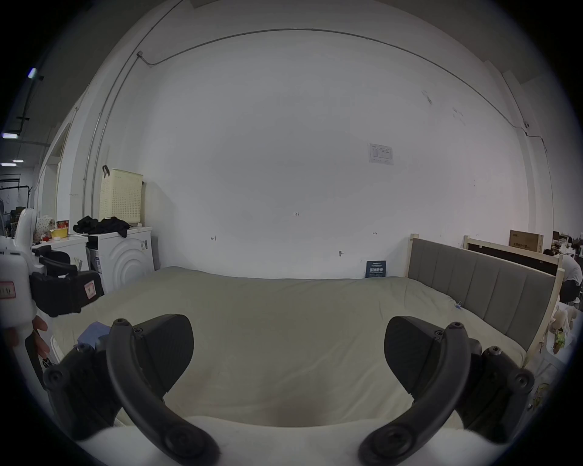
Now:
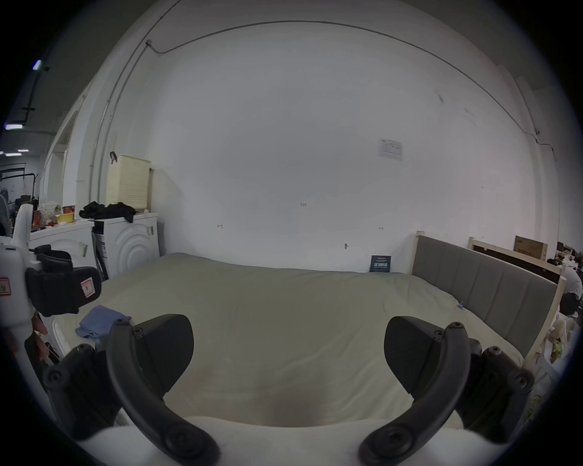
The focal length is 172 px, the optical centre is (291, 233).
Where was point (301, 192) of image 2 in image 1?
[294, 202]
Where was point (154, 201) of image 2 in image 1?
[147, 215]
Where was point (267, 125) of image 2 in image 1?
[257, 135]
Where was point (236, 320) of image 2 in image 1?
[234, 333]
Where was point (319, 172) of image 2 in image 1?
[311, 180]
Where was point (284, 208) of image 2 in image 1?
[277, 218]
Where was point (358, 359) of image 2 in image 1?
[357, 367]
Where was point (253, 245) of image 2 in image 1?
[247, 256]
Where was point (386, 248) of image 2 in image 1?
[381, 253]
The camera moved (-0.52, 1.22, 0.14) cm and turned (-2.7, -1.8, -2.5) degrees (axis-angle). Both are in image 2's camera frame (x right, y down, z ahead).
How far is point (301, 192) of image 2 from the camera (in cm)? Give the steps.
Same point in image 1: (294, 202)
Lens distortion: small
Without the rotation = (294, 202) rotated by (2.7, 1.8, 2.5) degrees = (301, 194)
Parallax in y = 194 − 192 = 2 px, too small to triangulate
Depth ≈ 121.1 cm
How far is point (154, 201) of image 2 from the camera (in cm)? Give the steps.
Same point in image 1: (147, 215)
Lens distortion: too large to triangulate
Depth ≈ 130.1 cm
